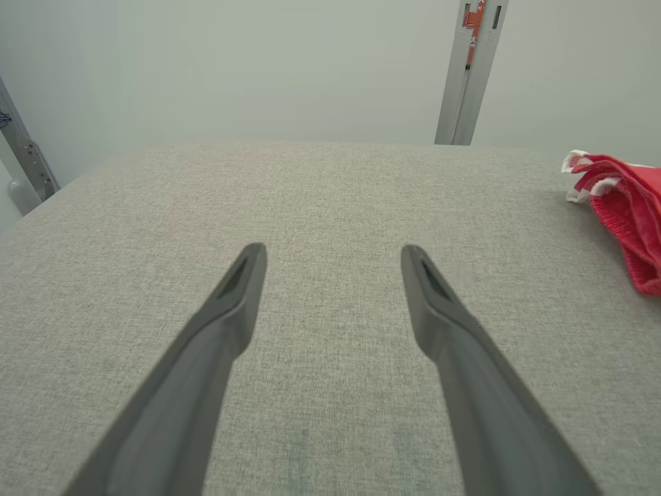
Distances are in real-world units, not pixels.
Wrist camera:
[INFO] line length the spot at pixel (483, 62) to the spot at pixel (39, 122): 100.0cm.
[INFO] the spot at pixel (39, 122) distance to camera: 75.8cm.
[INFO] the spot at pixel (108, 306) distance to camera: 21.7cm.
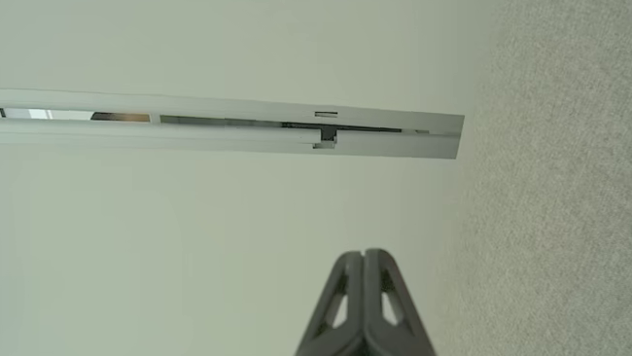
[INFO] line length the spot at pixel (196, 298) to the spot at pixel (50, 241): 27.2cm.
[INFO] the spot at pixel (88, 295) distance to camera: 91.8cm.
[INFO] the spot at pixel (468, 346) distance to camera: 35.3cm.
